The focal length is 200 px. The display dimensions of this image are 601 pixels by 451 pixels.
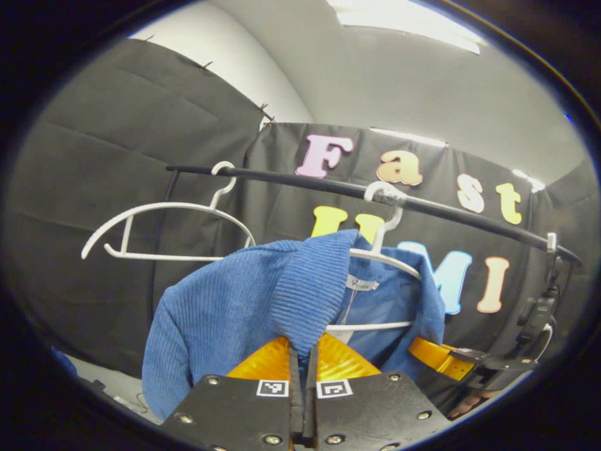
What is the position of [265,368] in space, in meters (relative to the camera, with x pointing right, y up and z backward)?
(-0.019, -0.087, -0.080)

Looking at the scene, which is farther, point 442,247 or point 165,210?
point 442,247

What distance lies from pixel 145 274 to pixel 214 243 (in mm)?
430

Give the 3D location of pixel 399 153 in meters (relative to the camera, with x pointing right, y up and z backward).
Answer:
(0.550, 0.455, -0.953)

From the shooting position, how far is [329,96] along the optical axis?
6.768 feet

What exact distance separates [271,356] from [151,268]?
0.48 m

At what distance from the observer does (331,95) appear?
6.699ft

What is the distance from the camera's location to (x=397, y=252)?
23.9 cm

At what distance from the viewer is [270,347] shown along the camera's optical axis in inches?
4.17

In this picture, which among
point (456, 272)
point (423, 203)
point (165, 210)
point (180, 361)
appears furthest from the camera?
point (456, 272)

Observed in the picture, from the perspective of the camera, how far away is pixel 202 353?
143 millimetres

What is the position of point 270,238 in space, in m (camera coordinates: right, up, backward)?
(-0.149, -0.076, -0.990)

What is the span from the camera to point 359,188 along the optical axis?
0.786 ft

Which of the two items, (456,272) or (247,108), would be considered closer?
(456,272)

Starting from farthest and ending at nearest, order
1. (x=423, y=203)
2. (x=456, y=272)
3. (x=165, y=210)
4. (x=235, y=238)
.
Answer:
(x=235, y=238) > (x=456, y=272) > (x=165, y=210) > (x=423, y=203)

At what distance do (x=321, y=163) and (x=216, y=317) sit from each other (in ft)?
3.36

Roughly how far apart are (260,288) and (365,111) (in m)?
2.88

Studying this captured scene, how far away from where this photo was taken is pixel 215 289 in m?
0.15

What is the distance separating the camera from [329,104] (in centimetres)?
224.5

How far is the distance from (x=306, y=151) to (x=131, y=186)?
0.95m

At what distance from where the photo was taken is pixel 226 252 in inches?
39.23

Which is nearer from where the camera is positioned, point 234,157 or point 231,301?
point 231,301

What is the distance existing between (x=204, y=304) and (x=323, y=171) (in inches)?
38.73
